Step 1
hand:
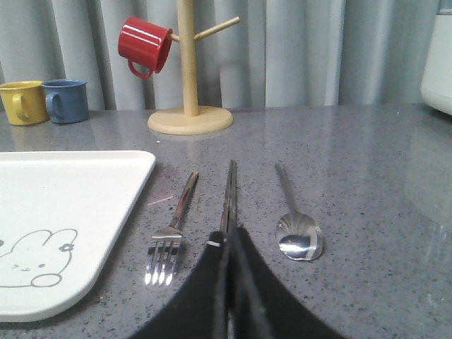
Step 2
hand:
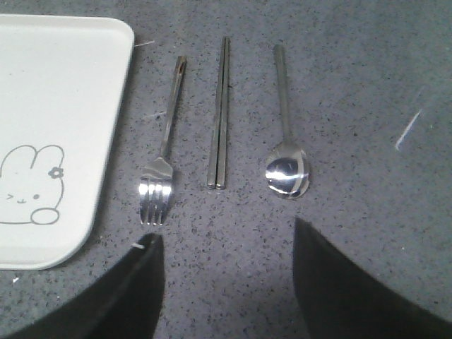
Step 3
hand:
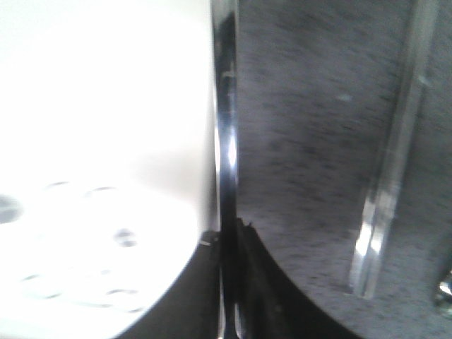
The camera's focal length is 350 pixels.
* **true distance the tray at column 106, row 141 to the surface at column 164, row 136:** 3cm
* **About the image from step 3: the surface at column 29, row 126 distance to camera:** 18cm
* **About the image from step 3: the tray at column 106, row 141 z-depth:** 18cm
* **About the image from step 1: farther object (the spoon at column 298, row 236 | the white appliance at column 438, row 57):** the white appliance
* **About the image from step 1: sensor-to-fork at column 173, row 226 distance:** 29cm
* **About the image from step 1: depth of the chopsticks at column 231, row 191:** 37cm
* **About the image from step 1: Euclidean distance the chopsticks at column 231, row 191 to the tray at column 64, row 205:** 17cm
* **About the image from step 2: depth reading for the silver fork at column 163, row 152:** 29cm
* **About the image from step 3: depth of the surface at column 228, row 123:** 14cm
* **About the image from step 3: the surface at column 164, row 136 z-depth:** 17cm
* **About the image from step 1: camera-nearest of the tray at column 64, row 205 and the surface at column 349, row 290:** the surface at column 349, row 290
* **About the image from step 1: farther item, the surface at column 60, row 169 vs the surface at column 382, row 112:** the surface at column 382, row 112
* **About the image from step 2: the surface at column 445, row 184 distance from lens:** 29cm
